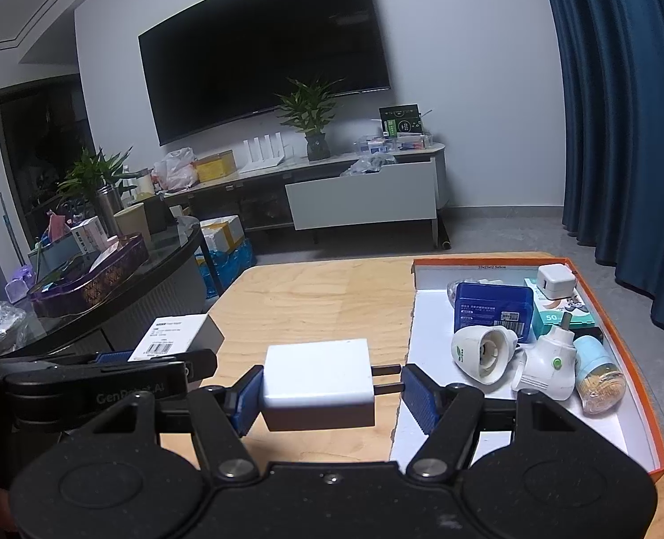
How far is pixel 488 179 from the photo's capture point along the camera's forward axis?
1569 millimetres

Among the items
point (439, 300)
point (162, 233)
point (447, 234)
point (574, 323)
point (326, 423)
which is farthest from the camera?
point (447, 234)

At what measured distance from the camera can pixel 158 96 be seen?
159.9cm

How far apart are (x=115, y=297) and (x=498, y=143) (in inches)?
67.27

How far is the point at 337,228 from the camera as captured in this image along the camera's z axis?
183.3 centimetres

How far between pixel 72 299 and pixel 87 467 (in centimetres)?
59.4

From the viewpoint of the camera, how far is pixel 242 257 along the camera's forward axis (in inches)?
59.61

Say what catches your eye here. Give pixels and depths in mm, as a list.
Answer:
- blue box (493,307): 325 mm
- white charger (317,385): 123 mm
- orange-rimmed tray (616,350): 229 mm

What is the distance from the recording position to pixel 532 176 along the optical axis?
1.481 metres

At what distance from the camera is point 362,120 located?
1.580 meters

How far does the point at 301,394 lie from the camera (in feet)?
0.393

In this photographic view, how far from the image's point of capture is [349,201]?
4.301 ft

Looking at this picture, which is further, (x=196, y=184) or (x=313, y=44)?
(x=196, y=184)

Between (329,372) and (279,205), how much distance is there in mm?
1504

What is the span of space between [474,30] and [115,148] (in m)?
2.334

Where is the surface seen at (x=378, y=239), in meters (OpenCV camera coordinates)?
(0.229, -0.151, 1.629)

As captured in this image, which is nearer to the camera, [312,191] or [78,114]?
[312,191]

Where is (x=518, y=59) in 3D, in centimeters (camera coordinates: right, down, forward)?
(90.3, -105.0, 119.5)
